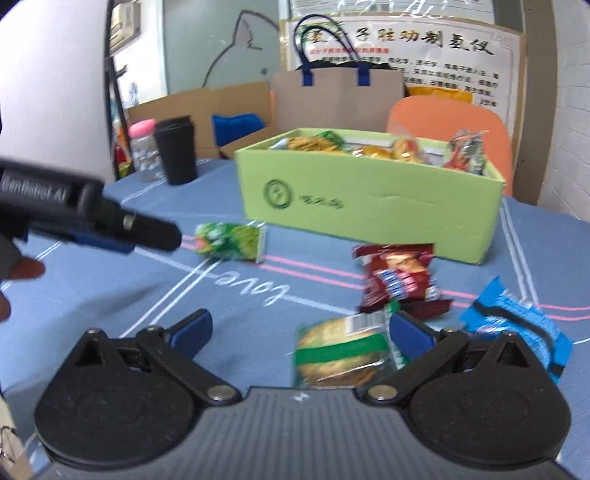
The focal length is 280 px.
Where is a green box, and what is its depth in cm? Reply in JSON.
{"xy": [369, 207], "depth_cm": 26.1}
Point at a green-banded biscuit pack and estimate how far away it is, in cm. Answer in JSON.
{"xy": [339, 355], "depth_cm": 13.9}
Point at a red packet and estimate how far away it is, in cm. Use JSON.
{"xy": [396, 277], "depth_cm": 19.2}
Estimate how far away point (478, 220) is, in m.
0.215
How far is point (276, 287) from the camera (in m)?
0.235
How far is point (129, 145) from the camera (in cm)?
65.7
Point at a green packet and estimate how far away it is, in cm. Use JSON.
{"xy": [232, 242], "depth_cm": 25.6}
